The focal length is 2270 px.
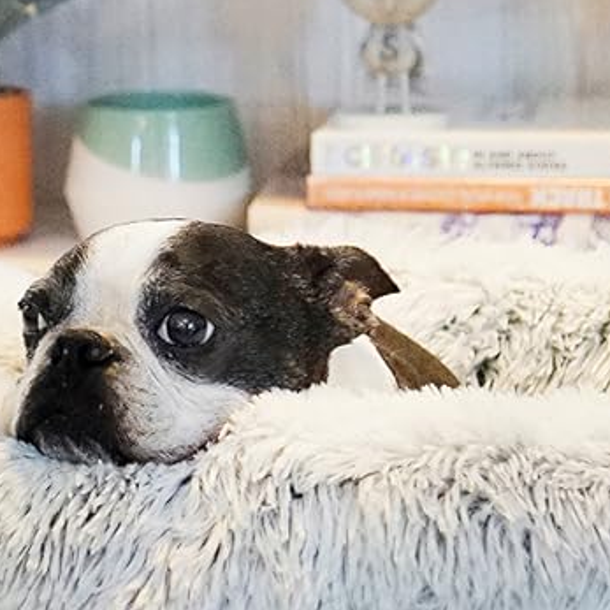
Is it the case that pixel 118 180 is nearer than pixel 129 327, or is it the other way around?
pixel 129 327

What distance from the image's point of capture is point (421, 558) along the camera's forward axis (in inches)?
44.4

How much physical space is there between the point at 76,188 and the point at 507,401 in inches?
35.4

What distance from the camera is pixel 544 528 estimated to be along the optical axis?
3.71 ft

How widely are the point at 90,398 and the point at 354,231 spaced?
2.04 feet

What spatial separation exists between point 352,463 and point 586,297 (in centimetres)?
53

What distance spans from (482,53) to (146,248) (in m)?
0.91

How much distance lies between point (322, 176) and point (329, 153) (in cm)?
2

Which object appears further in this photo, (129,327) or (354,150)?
(354,150)

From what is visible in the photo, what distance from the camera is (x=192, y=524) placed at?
117cm

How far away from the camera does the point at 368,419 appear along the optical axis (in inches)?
46.9

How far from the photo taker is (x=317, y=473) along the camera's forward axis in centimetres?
116

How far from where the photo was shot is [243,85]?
2.22 metres

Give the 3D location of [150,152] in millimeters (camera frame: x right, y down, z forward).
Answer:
(-136, -134, 1992)

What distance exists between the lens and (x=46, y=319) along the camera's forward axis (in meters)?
1.37

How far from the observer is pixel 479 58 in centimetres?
218

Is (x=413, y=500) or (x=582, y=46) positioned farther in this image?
(x=582, y=46)

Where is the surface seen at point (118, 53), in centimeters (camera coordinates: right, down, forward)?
(-18, -25, 222)

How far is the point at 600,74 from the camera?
2.17 metres

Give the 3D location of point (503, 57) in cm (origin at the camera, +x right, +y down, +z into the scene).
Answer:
(19, -24, 218)

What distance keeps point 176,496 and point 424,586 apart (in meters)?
0.14
